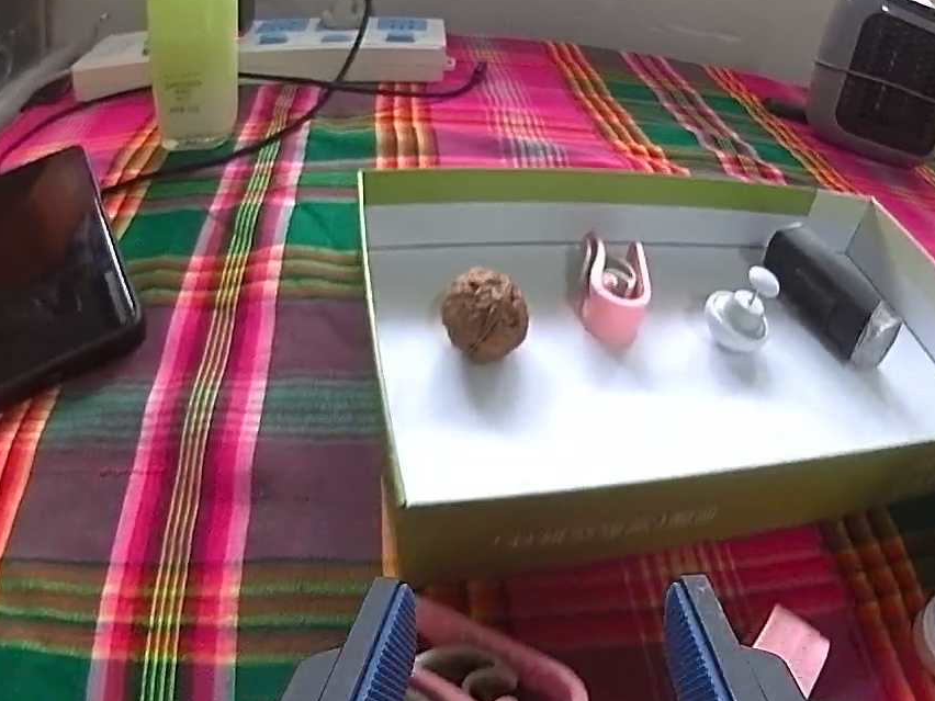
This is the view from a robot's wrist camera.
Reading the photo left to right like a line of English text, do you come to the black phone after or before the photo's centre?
before
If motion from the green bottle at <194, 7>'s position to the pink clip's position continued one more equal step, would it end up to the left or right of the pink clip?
right
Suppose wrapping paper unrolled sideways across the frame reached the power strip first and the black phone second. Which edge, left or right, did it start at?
right
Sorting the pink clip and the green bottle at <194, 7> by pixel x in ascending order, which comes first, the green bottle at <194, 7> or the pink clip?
the green bottle
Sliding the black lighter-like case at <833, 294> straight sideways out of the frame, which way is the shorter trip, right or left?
right
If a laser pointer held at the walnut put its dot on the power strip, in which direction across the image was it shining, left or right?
left
